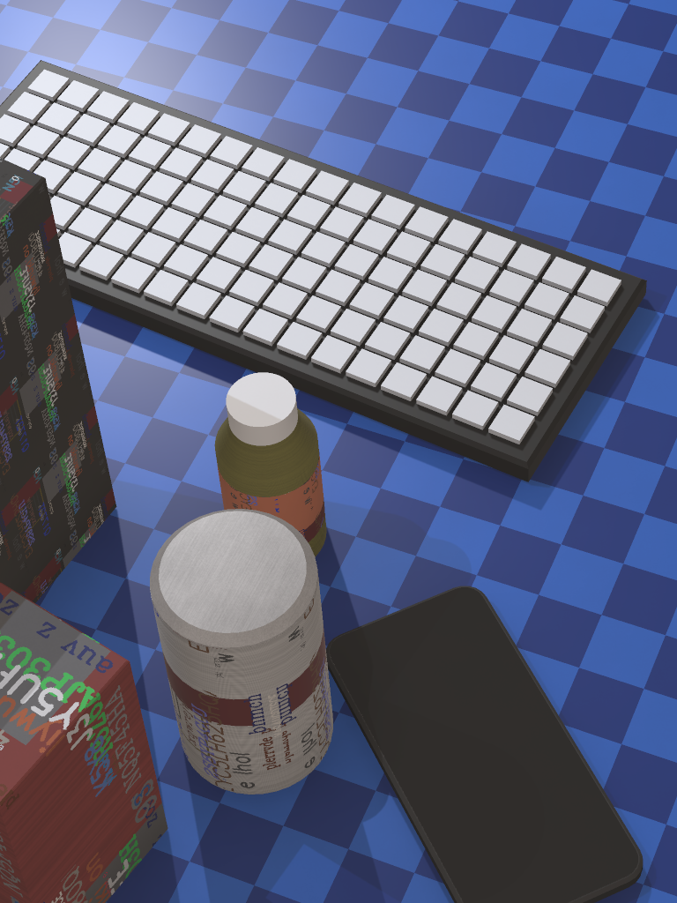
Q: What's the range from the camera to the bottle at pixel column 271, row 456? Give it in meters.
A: 0.987m
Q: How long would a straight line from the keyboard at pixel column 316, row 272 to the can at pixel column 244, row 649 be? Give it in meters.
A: 0.301m
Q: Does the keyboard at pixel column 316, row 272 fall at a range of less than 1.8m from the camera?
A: yes
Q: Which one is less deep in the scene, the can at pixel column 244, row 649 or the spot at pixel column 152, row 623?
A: the can at pixel column 244, row 649
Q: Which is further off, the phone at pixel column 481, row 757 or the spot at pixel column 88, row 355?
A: the spot at pixel column 88, row 355
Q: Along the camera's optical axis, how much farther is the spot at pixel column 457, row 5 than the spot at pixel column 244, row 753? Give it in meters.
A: 0.328m
